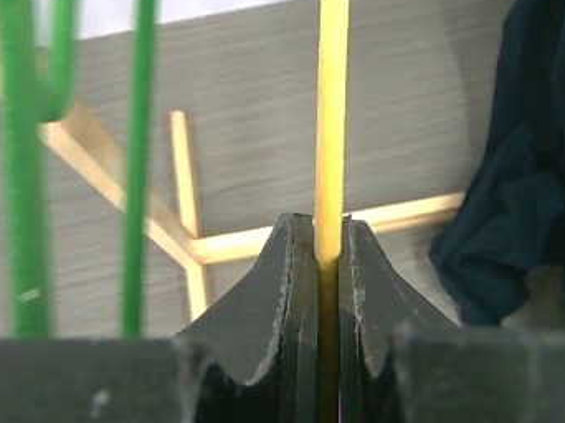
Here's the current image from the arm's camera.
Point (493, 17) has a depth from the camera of 63 cm.
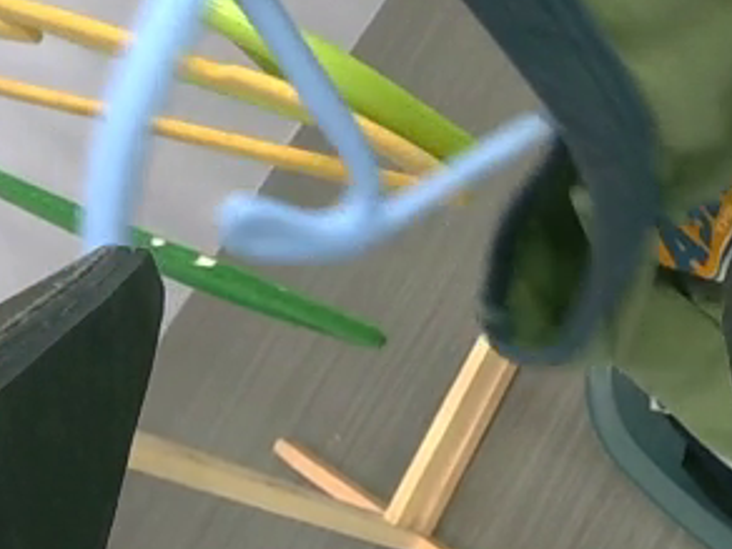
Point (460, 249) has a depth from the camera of 74 cm.
